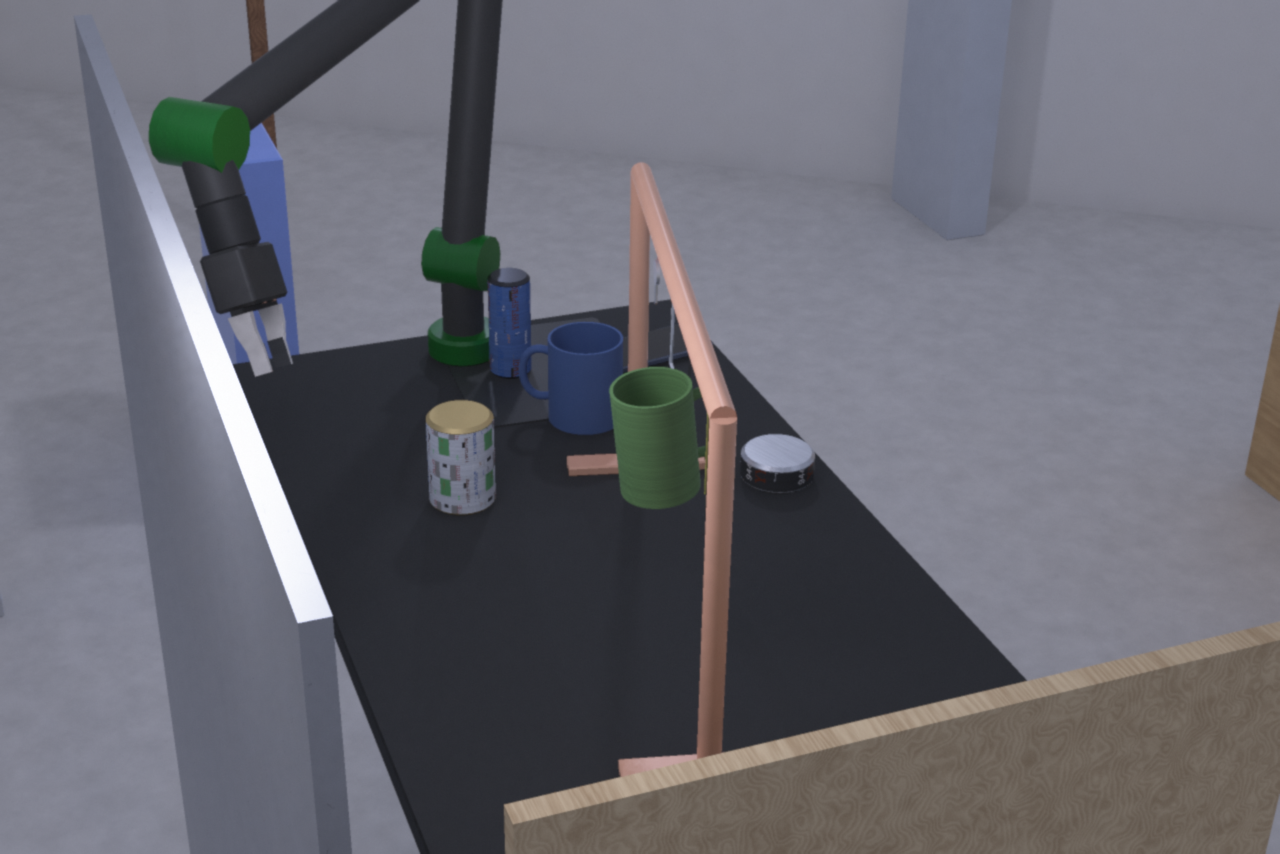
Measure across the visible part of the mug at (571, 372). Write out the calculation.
Actual size ≈ 13.5 cm
Edges: (571, 323), (571, 432)
Size in the image = 432 − 323 = 109 px
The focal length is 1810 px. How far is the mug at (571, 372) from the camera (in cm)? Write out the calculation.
Depth = focal length × actual size ÷ size in the image = 1810 × 13.5 ÷ 109 = 224.2 cm
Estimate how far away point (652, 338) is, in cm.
238.1
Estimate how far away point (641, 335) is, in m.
2.012
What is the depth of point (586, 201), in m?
5.117
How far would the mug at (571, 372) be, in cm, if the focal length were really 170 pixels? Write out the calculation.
Depth = focal length × actual size ÷ size in the image = 170 × 13.5 ÷ 109 = 21.1 cm
